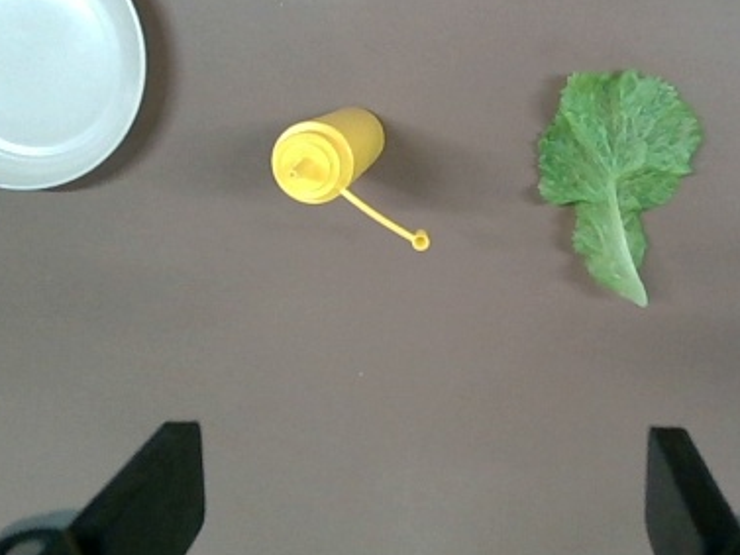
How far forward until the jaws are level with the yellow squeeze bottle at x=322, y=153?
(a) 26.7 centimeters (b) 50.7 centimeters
(a) 26.7 centimeters
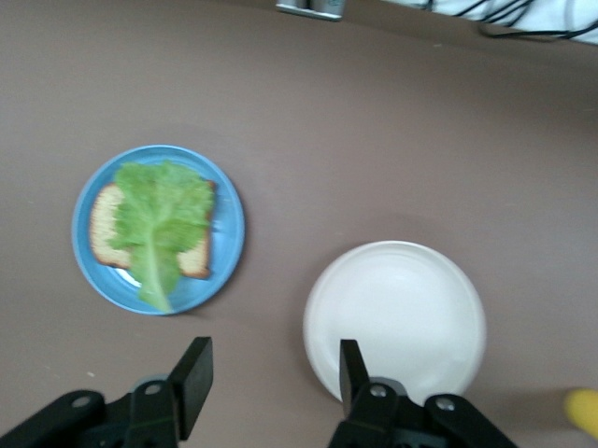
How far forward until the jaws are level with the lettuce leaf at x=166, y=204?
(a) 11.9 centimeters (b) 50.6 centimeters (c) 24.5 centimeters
(c) 24.5 centimeters
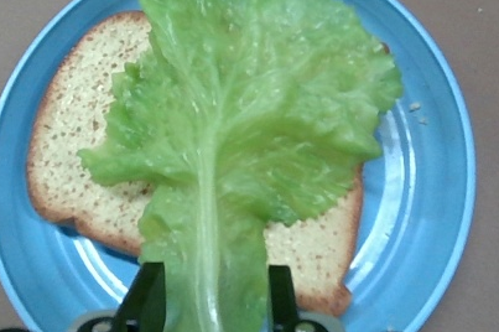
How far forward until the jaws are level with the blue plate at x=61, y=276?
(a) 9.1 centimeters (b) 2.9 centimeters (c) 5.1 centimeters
(b) 2.9 centimeters
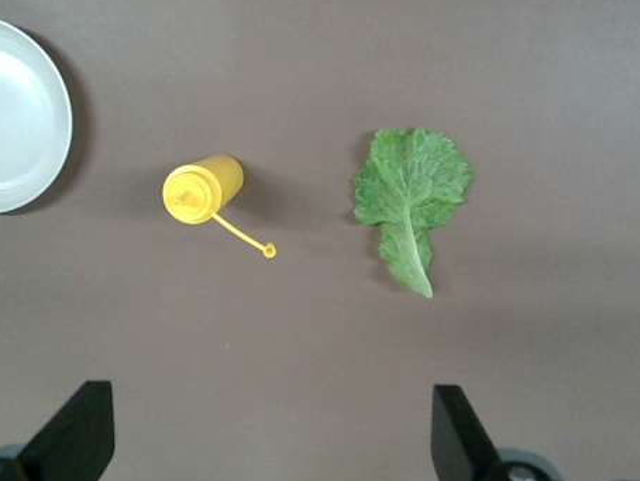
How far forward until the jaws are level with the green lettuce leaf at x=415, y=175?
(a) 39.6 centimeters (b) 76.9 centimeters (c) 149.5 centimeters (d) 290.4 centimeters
(a) 39.6 centimeters
